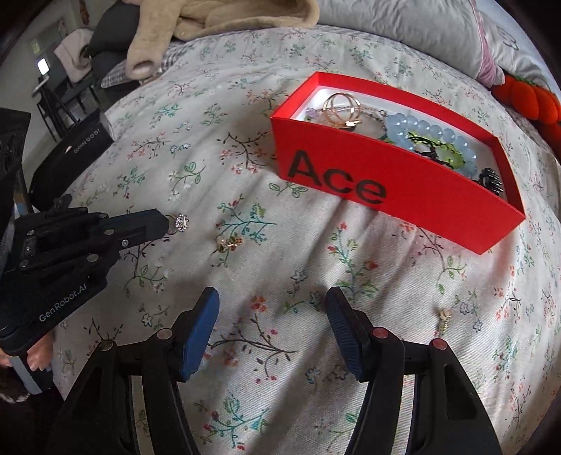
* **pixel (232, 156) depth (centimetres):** 17.2
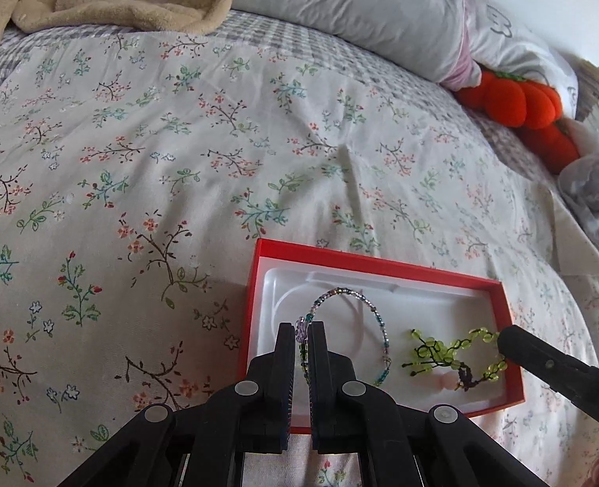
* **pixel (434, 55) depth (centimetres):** 48.5
